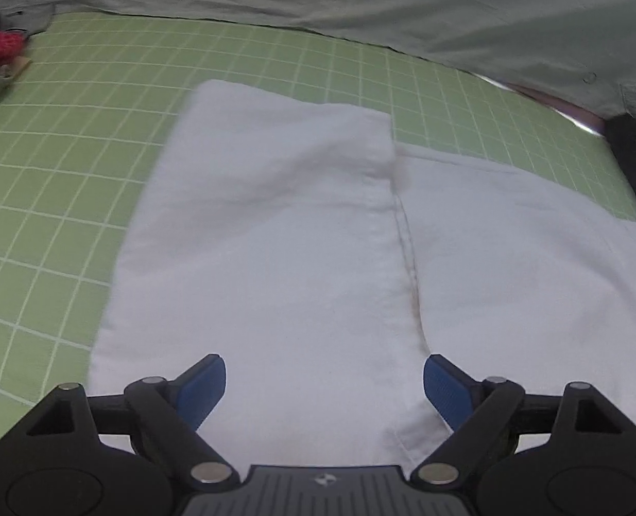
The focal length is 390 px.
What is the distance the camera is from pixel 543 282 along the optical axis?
0.293 m

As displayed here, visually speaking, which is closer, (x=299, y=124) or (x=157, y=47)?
(x=299, y=124)

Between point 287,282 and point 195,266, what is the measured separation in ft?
0.192

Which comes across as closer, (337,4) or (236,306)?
(236,306)

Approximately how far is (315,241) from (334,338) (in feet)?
0.222

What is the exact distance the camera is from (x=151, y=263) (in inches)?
8.85

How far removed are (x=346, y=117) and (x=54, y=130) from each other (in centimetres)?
28.3

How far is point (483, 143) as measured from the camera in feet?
1.363

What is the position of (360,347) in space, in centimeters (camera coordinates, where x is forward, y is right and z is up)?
(23.0, 2.6, -5.5)

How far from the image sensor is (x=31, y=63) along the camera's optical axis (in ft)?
1.175

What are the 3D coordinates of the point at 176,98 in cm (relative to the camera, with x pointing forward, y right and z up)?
(35.0, -14.5, 16.3)

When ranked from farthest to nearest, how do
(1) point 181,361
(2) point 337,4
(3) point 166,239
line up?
(2) point 337,4 > (3) point 166,239 > (1) point 181,361

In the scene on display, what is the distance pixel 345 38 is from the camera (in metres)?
0.494

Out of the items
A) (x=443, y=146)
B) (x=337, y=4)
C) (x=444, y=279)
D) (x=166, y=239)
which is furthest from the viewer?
(x=337, y=4)

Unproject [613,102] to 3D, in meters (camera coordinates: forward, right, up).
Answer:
(0.507, 0.540, 0.291)

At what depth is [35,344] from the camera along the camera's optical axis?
0.197 m

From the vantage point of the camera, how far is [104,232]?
0.253 metres

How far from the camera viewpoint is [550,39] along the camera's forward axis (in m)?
0.454

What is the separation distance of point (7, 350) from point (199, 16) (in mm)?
499

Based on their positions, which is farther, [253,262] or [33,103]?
[33,103]

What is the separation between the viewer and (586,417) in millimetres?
73

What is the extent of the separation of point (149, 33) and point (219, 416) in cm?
49.2

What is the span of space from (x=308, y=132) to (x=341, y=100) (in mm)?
143
